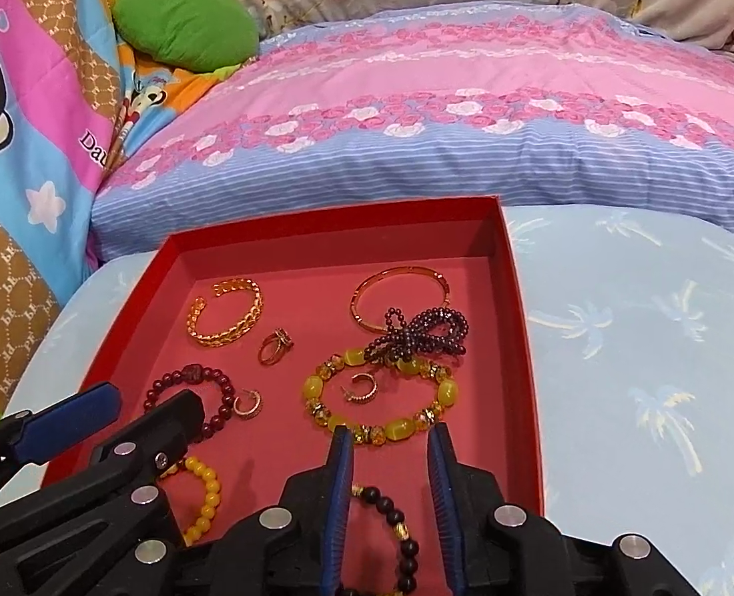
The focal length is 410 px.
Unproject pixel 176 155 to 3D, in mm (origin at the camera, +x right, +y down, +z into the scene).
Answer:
(-239, -184, 460)

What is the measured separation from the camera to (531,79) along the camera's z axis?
1.450 ft

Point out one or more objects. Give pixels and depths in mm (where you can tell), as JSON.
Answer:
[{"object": "round pale blue table", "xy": [686, 390], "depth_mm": 172}, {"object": "dark bead bracelet", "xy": [396, 547]}, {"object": "chunky yellow bracelet", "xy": [379, 431]}]

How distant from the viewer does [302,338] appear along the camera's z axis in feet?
0.837

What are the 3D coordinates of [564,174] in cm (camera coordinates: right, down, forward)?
(16.7, -11.0, 31.5)

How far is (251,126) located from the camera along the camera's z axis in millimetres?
457

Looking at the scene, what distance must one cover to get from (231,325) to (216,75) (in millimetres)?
671

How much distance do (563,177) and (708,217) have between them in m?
0.153

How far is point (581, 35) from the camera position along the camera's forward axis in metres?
0.624

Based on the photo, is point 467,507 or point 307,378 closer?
point 467,507

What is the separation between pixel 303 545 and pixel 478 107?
0.419 meters

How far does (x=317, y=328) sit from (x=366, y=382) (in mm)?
55

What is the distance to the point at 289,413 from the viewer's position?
0.716ft

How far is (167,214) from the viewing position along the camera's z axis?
1.344 ft

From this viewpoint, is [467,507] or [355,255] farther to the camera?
[355,255]

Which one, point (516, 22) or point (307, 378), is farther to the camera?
point (516, 22)

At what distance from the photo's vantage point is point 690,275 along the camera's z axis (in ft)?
0.739

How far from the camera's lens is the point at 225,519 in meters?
0.179
